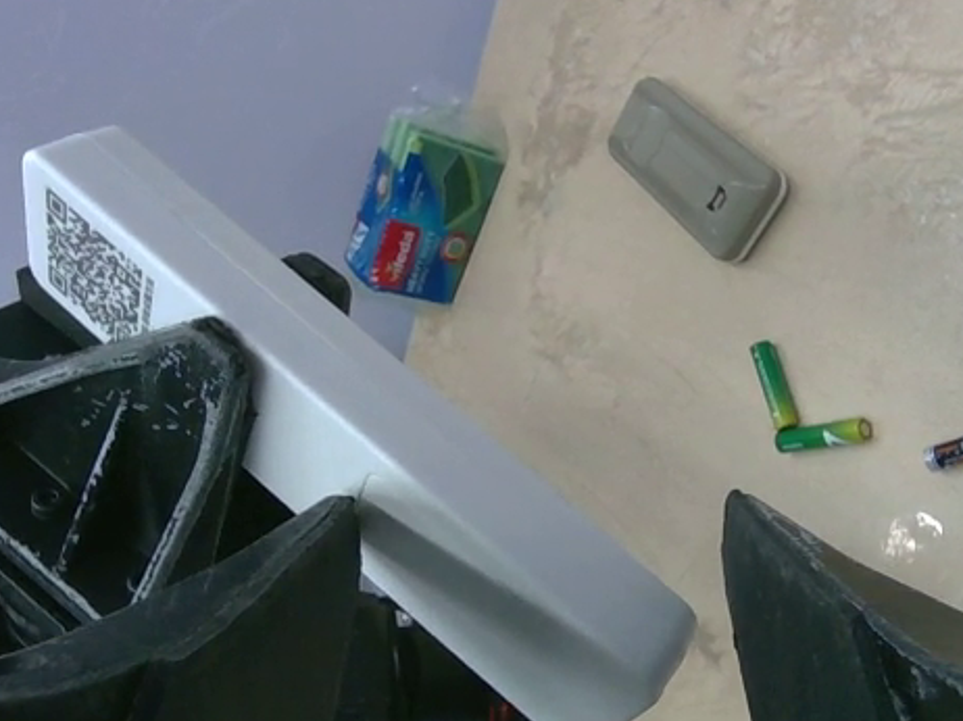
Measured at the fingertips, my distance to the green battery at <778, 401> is 0.243 m.
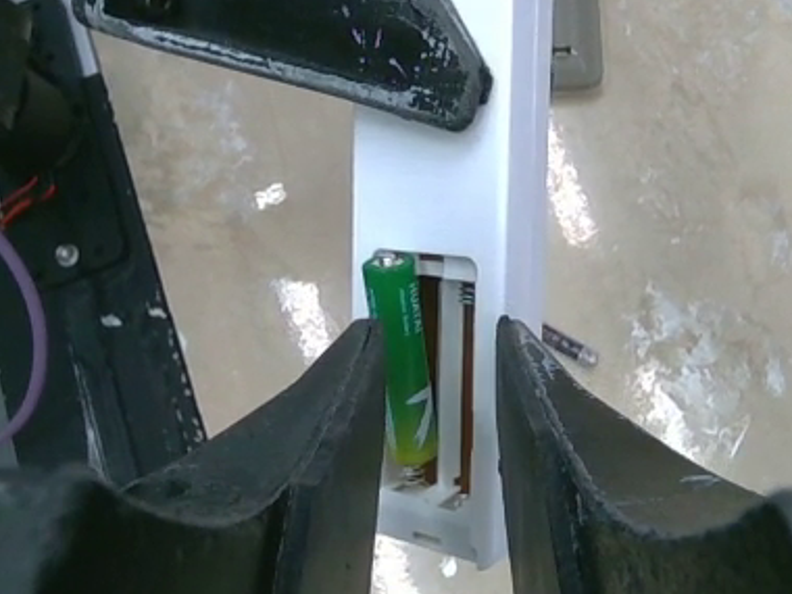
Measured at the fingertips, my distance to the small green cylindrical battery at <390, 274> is 0.015 m.
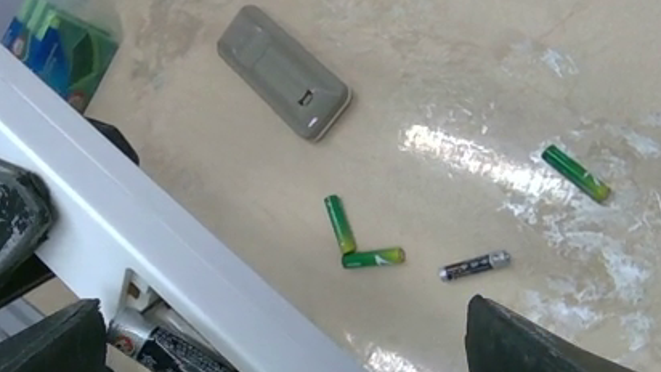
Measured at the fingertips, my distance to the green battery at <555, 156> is 0.278 m.
